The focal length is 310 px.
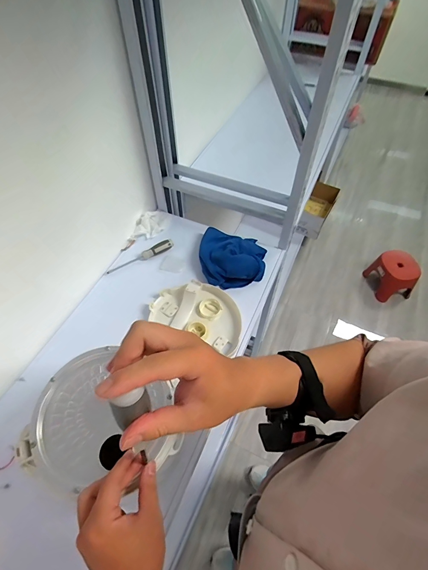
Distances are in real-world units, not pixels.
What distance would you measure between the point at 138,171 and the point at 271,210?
1.201 ft

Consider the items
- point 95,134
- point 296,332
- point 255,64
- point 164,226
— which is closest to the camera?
point 255,64

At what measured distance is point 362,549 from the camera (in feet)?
0.691

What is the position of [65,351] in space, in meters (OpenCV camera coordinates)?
(-0.339, 0.152, 0.710)

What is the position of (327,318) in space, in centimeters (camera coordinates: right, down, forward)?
(67.7, 20.0, 186.0)

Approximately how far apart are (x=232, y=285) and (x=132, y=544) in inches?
21.50

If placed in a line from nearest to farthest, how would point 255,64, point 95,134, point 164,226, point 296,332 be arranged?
point 255,64
point 95,134
point 164,226
point 296,332

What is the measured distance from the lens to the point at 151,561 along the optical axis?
31.6 centimetres

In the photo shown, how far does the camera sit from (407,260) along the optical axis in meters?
1.752

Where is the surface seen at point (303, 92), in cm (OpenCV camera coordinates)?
(17.9, -38.7, 62.4)

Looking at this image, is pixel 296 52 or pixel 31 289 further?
pixel 296 52

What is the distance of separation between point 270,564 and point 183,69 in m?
0.880

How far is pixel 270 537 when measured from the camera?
313 millimetres

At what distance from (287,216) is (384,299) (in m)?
1.484

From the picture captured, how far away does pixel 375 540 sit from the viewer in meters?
0.206

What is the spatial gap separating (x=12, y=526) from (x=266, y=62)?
90.4cm

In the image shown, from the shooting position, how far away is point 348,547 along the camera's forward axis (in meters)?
0.221

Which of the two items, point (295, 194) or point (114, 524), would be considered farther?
point (295, 194)

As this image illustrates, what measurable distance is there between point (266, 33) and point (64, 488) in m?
0.762

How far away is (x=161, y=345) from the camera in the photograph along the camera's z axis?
0.852 feet

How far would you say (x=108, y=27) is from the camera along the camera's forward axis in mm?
586

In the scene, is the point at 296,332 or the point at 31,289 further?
the point at 296,332

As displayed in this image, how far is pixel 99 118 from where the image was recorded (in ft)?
2.289
